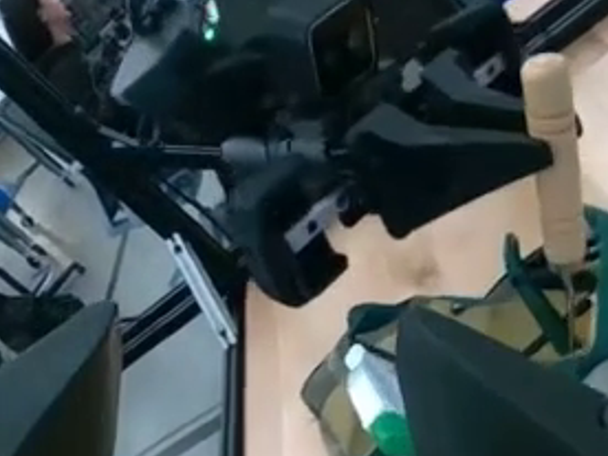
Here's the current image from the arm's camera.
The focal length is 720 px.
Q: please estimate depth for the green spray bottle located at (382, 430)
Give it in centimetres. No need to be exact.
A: 31 cm
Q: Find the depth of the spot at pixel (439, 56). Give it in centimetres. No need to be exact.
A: 33 cm
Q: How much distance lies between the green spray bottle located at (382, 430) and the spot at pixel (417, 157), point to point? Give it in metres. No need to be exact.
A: 0.12 m
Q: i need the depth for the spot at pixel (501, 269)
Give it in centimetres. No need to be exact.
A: 60 cm
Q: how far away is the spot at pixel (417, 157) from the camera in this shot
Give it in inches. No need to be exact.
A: 12 in
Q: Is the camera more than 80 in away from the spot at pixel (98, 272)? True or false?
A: true
